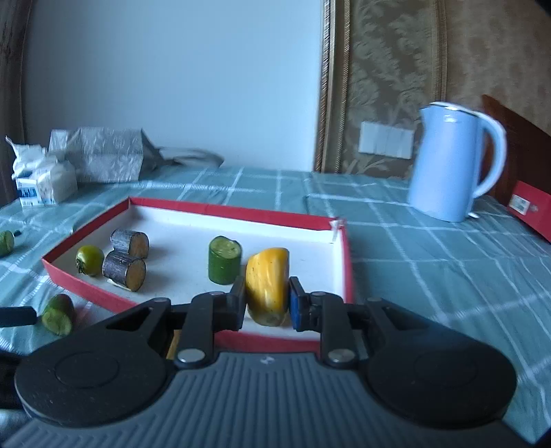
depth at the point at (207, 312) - 8.0cm
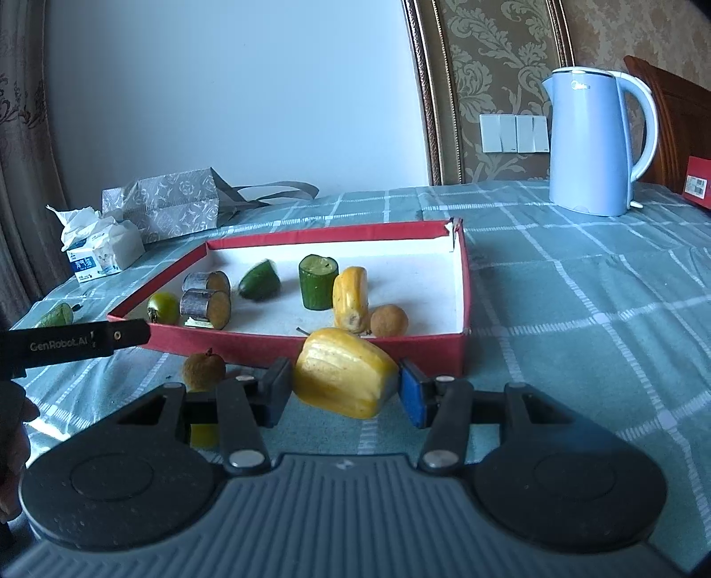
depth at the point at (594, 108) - 33.1cm
